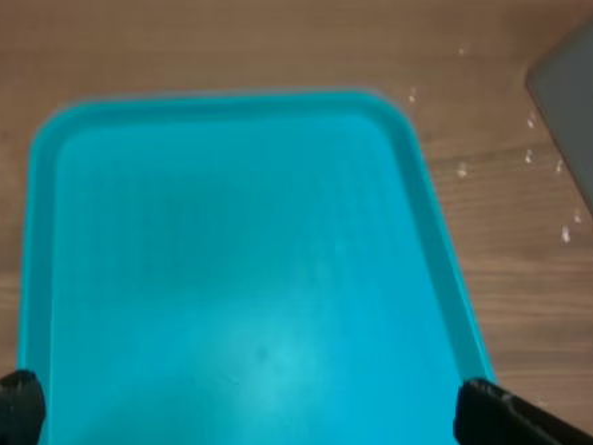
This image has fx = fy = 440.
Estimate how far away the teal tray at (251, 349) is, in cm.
30.3
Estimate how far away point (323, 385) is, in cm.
28.9
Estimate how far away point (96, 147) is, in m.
0.340
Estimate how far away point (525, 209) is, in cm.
36.1
